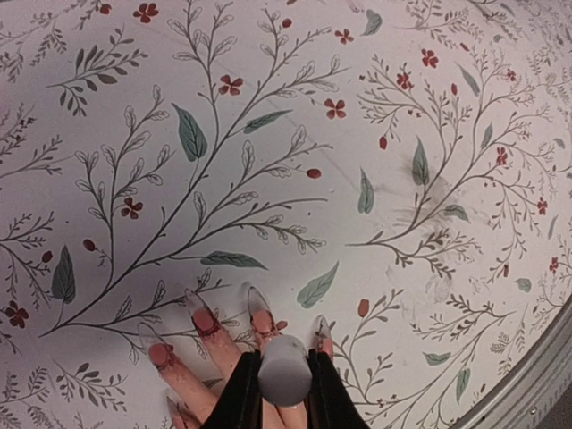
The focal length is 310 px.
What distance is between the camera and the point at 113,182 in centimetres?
14.7

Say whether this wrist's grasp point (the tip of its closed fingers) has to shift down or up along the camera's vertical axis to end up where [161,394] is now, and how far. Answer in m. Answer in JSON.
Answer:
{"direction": "down", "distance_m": 0.057}

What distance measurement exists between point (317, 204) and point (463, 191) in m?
0.109

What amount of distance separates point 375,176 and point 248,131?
3.07 inches

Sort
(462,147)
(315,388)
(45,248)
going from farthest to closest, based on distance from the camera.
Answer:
(462,147) → (45,248) → (315,388)

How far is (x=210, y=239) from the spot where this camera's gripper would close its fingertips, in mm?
82

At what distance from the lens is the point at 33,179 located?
13.7 cm

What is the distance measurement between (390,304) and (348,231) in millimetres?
54

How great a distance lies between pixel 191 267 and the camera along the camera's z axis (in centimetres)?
15.4

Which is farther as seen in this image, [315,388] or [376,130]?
[376,130]

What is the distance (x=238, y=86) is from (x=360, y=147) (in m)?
0.079

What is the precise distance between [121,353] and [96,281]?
0.044 metres

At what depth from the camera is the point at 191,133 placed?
6.15 inches

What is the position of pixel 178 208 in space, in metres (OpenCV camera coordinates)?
(-0.055, -0.001, 0.154)

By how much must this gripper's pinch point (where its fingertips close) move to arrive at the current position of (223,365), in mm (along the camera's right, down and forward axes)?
(-30, 27, 45)

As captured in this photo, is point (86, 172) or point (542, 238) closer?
point (86, 172)

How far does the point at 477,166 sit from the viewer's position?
0.627 feet

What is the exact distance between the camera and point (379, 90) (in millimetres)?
177

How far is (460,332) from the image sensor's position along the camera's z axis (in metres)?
0.186

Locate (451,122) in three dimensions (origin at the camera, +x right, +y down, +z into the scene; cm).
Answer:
(11.9, -6.2, 18.8)

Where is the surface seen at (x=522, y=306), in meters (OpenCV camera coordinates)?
(0.208, 0.083, 0.200)

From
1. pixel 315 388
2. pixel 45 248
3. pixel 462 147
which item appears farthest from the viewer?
pixel 462 147

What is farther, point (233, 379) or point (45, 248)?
point (45, 248)

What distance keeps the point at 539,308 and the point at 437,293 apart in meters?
0.144

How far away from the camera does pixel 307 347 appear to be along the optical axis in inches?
6.45

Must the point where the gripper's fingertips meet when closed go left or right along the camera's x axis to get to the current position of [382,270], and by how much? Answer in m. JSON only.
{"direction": "right", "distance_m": 0.059}

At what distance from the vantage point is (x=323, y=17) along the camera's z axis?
0.566 ft
